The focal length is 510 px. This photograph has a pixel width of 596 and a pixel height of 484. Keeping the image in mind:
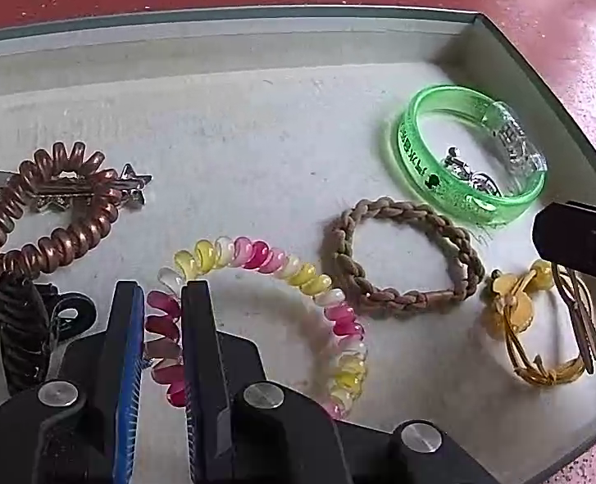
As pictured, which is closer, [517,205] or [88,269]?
[88,269]

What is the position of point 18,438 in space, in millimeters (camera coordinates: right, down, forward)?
(-40, 32, 65)

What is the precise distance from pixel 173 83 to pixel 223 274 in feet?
0.327

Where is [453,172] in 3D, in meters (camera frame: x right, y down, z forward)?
(0.067, -0.027, 0.206)

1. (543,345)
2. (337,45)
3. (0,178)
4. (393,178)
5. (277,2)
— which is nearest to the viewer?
(0,178)

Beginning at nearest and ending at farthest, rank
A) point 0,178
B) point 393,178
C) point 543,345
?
1. point 0,178
2. point 543,345
3. point 393,178

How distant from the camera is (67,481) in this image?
6.6 cm

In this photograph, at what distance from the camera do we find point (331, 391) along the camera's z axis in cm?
15.1

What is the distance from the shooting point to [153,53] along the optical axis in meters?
0.205

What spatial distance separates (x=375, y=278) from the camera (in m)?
0.185

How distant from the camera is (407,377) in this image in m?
0.167

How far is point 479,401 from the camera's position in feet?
0.552

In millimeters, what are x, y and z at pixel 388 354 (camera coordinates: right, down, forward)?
(32, 38, 170)

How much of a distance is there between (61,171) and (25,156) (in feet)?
0.117

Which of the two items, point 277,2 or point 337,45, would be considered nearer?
point 337,45

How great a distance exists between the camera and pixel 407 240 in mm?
196

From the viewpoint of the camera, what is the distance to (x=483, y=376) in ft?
0.569

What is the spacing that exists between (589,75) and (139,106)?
0.329 meters

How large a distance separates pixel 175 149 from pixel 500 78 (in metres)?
0.182

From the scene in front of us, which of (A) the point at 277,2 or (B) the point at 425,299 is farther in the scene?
(A) the point at 277,2

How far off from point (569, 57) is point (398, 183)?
23.9 centimetres

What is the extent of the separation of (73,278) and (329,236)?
0.093m

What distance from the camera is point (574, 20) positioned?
1.244 ft
